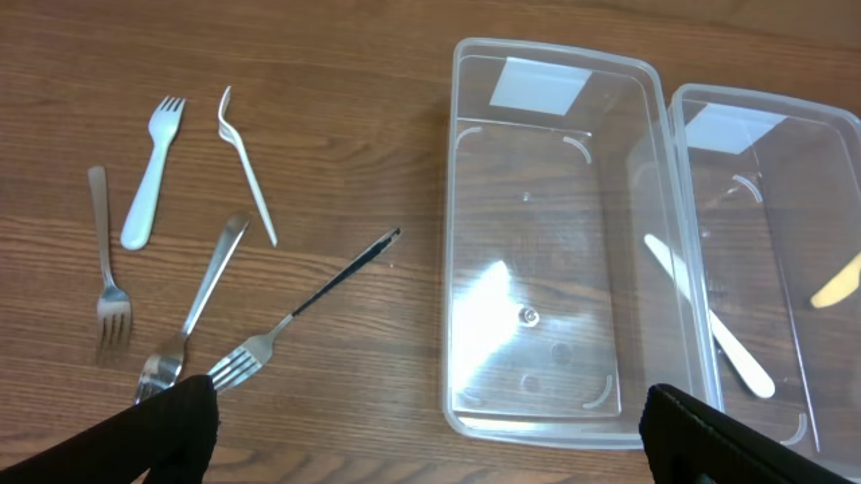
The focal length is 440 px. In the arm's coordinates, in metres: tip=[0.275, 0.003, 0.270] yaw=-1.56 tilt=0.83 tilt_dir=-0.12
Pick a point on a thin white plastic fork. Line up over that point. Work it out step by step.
Thin white plastic fork: pixel (229, 133)
Going straight down, the gripper lands at: (381, 405)
Offset right in the picture ≈ -0.156 m
Offset up in the picture ≈ 0.243 m
Picture right, in the arm's axes = (cos(yaw), sin(yaw)) = (cos(-1.56), sin(-1.56)) = (0.011, -1.000)
Picture up, in the arm's axes = (-sin(yaw), cos(yaw)) = (1.000, 0.011)
Move = offset right * picture right + offset up * picture up = -0.156 * (0.011, -1.000) + 0.243 * (1.000, 0.011) = (0.241, 0.159) m
Target = tip + move = (0.275, 0.003) + (0.241, 0.159) = (0.516, 0.162) m
Distance to move = sqrt(0.241^2 + 0.159^2) = 0.289 m
Lined up before moving (within 0.02 m)? 0.289 >= 0.02, so no
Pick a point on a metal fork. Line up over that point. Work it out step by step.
Metal fork: pixel (249, 356)
Going straight down, the gripper lands at: (381, 405)
Offset right in the picture ≈ -0.108 m
Offset up in the picture ≈ 0.035 m
Picture right, in the arm's axes = (cos(yaw), sin(yaw)) = (cos(-1.56), sin(-1.56)) = (0.011, -1.000)
Picture up, in the arm's axes = (-sin(yaw), cos(yaw)) = (1.000, 0.011)
Move = offset right * picture right + offset up * picture up = -0.108 * (0.011, -1.000) + 0.035 * (1.000, 0.011) = (0.034, 0.108) m
Target = tip + move = (0.275, 0.003) + (0.034, 0.108) = (0.309, 0.111) m
Distance to move = sqrt(0.034^2 + 0.108^2) = 0.113 m
Lined up before moving (within 0.02 m)? 0.113 >= 0.02, so no
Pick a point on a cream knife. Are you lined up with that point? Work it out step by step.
Cream knife: pixel (751, 371)
Going straight down, the gripper lands at: (381, 405)
Offset right in the picture ≈ 0.338 m
Offset up in the picture ≈ 0.029 m
Picture right, in the arm's axes = (cos(yaw), sin(yaw)) = (cos(-1.56), sin(-1.56)) = (0.011, -1.000)
Picture up, in the arm's axes = (-sin(yaw), cos(yaw)) = (1.000, 0.011)
Move = offset right * picture right + offset up * picture up = 0.338 * (0.011, -1.000) + 0.029 * (1.000, 0.011) = (0.033, -0.338) m
Target = tip + move = (0.275, 0.003) + (0.033, -0.338) = (0.308, -0.335) m
Distance to move = sqrt(0.033^2 + (-0.338)^2) = 0.340 m
Lined up (within 0.02 m)? 0.340 >= 0.02, so no
